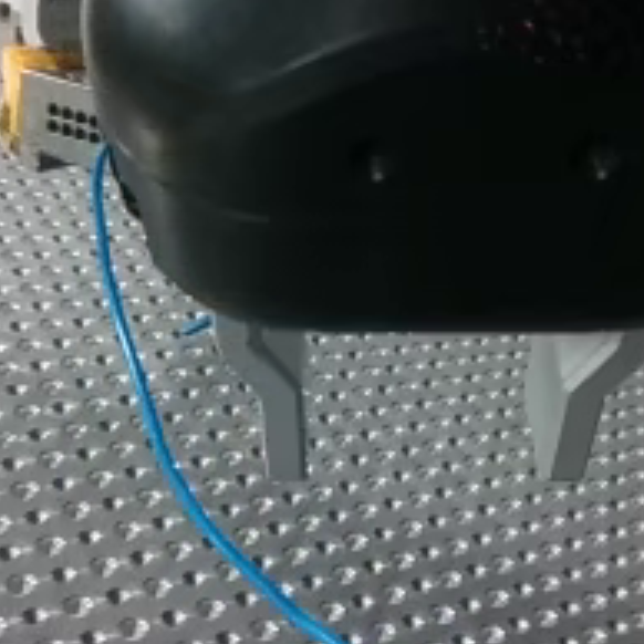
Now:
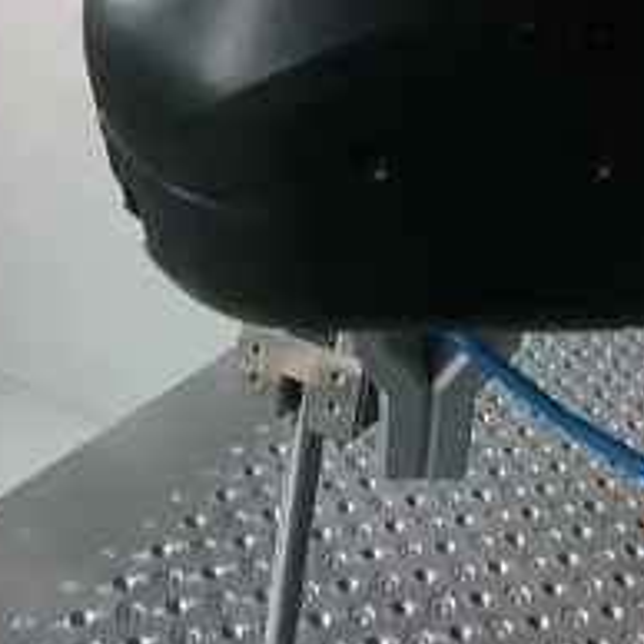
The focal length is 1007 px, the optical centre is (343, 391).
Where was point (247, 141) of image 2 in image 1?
on the gripper
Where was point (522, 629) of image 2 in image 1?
out of view
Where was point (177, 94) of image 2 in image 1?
on the gripper
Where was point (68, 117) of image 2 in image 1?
out of view
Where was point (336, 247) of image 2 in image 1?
on the gripper
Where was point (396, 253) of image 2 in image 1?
on the gripper
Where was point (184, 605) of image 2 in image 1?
out of view
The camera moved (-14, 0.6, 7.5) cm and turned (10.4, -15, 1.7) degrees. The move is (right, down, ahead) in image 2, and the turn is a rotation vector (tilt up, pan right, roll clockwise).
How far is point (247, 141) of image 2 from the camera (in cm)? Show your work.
Same point in image 1: it moves with the camera, so can't triangulate
Estimated depth ≈ 8.1 cm
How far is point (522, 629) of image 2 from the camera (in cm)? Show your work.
Same point in image 1: out of view, so can't triangulate
Estimated depth ≈ 32.9 cm
